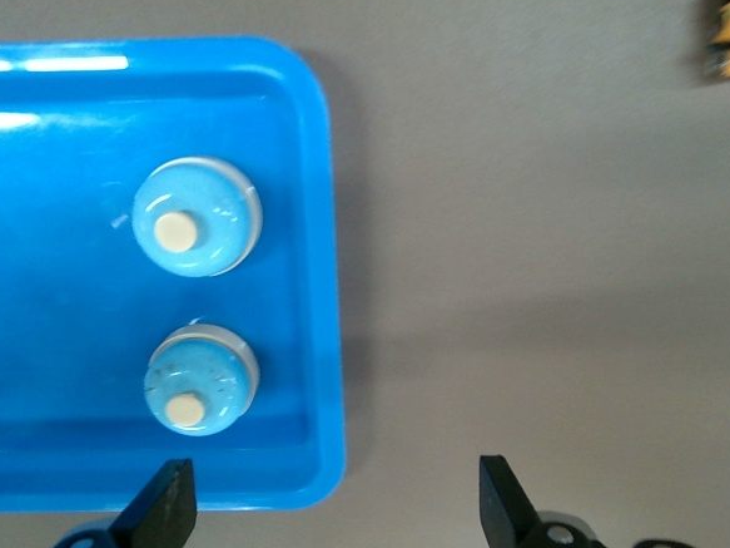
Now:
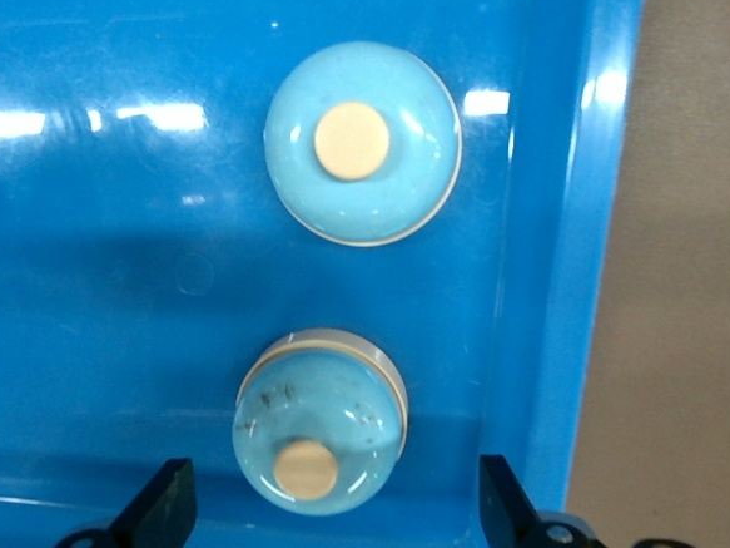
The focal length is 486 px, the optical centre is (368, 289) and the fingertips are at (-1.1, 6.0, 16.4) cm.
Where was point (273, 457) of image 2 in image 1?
[167, 405]
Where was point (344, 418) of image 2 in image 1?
[204, 379]
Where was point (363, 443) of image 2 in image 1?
[218, 392]
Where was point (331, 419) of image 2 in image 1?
[197, 380]
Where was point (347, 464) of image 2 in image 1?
[210, 405]
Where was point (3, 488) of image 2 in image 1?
[3, 444]
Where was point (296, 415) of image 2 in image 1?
[176, 380]
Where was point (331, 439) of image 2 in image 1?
[198, 392]
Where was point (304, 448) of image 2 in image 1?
[184, 398]
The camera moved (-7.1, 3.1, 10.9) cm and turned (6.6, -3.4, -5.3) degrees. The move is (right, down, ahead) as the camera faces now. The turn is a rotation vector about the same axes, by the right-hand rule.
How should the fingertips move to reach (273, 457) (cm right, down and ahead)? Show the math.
Match in image 1: (167, 405)
Lens distortion: small
Without the rotation = (167, 405) rotated by (-6.6, 3.4, 5.3) degrees = (182, 444)
Parallax in x = 182 - 273 = -91 px
Pixels from centre = 182 - 368 = -186 px
Depth = (focal length * move right - pixels from centre * move ahead) / parallax = (486 * (-7.1) - (-186) * 10.9) / (-91) = (-3450.6 - (-2027.4)) / (-91) = -1423.2 / (-91) = 15.6 cm
Right of the camera = (x - centre x) * depth / focal length = (273 - 368) * 15.6 / 486 = -3.0 cm
Down from the camera = (y - centre y) * depth / focal length = (457 - 289) * 15.6 / 486 = 5.4 cm
From the fingertips = (right, down, depth) - fingertips = (-3.0, 5.4, 15.6) - (-1.1, 6.0, 16.4) = (-1.9, -0.6, -0.8) cm
Between the fingers? yes
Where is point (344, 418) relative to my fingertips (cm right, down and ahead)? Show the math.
Match in image 1: (204, 379)
Lens distortion: small
Without the rotation = (204, 379) rotated by (-6.6, 3.4, 5.3) degrees = (221, 422)
Parallax in x = 221 - 344 = -123 px
Pixels from centre = 221 - 368 = -147 px
Depth = (focal length * move right - pixels from centre * move ahead) / parallax = (486 * (-7.1) - (-147) * 10.9) / (-123) = (-3450.6 - (-1602.3)) / (-123) = -1848.3 / (-123) = 15.0 cm
Right of the camera = (x - centre x) * depth / focal length = (344 - 368) * 15.0 / 486 = -0.7 cm
Down from the camera = (y - centre y) * depth / focal length = (418 - 289) * 15.0 / 486 = 4.0 cm
From the fingertips = (right, down, depth) - fingertips = (-0.7, 4.0, 15.0) - (-1.1, 6.0, 16.4) = (0.4, -2.0, -1.4) cm
Between the fingers? no
